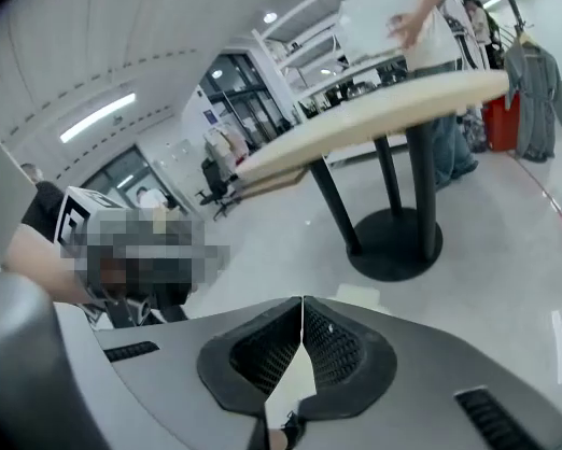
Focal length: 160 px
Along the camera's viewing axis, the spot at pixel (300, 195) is 197 centimeters out.
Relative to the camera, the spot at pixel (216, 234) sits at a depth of 263 centimeters.
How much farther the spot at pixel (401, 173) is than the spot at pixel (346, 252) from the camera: 23 centimeters.
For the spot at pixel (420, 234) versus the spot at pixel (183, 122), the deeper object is the spot at pixel (183, 122).
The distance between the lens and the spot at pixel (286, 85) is 147 centimeters.
